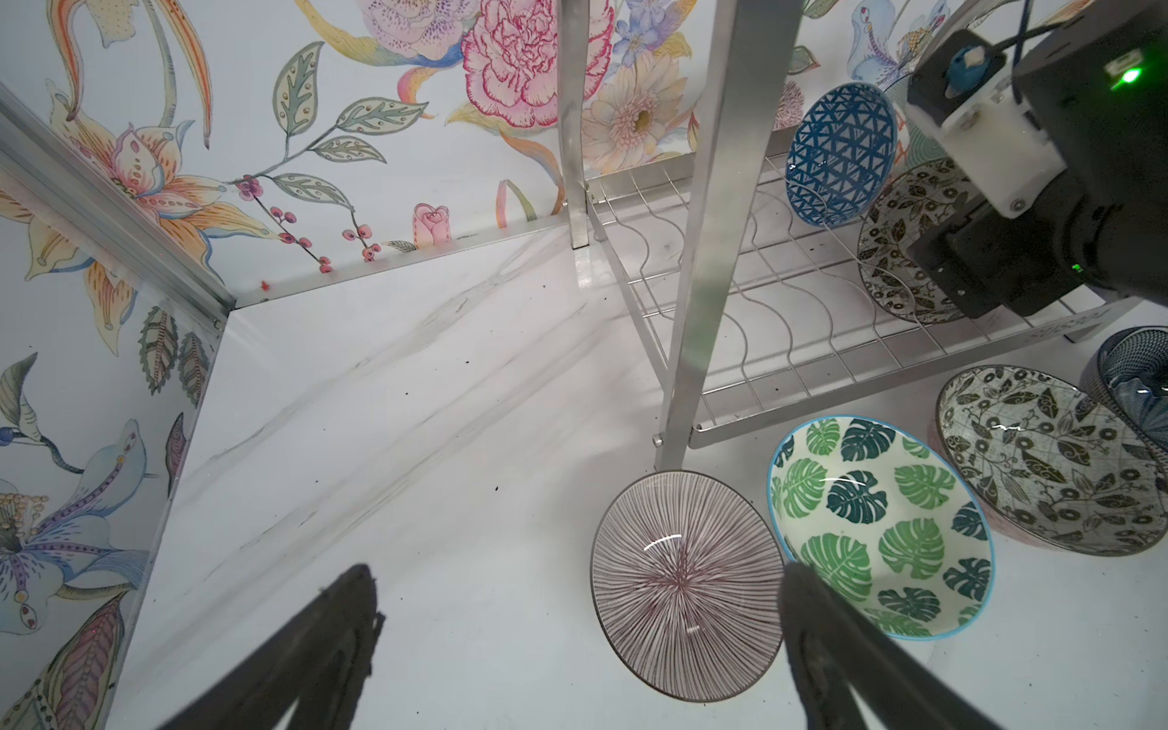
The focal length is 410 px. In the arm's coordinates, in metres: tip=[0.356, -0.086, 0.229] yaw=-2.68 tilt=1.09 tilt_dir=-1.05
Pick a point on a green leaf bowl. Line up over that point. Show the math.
Green leaf bowl: at (878, 515)
Spot straight below the gripper: (604, 638)
Error right in the image ≈ 0.194 m
Error up in the image ≈ 0.068 m
Image right, in the arm's axes = (cos(yaw), sin(yaw)) = (cos(-2.68), sin(-2.68)) = (-0.895, -0.445)
Image up, in the arm's axes = (-sin(yaw), cos(yaw)) = (0.445, -0.895)
Move = error right × image right + error up × image up = 0.194 × (-0.895, -0.445) + 0.068 × (0.445, -0.895) = (-0.143, -0.147) m
Target = tip + move = (0.356, -0.086) + (-0.143, -0.147) = (0.213, -0.233) m
Distance to move = √((-0.143)² + (-0.147)²) = 0.205 m
Already lined up (within 0.02 m)? 0.205 ≥ 0.02, so no
